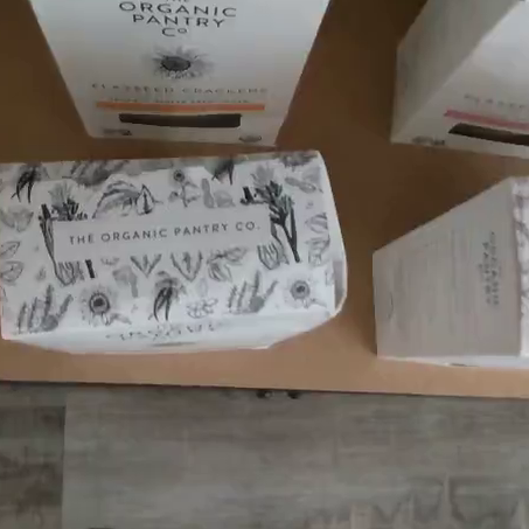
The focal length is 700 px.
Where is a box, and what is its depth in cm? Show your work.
Position in the image: (195, 58)
Edge pixels: (57, 61), (305, 61)
Size in the image = 305 - 57 = 248 px
Actual size ≈ 11.6 cm
Distance from the camera = focal length * actual size / size in the image = 700 * 11.6 / 248 = 32.7 cm
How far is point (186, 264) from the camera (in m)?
0.245
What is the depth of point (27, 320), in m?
0.246
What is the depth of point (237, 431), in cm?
48.9
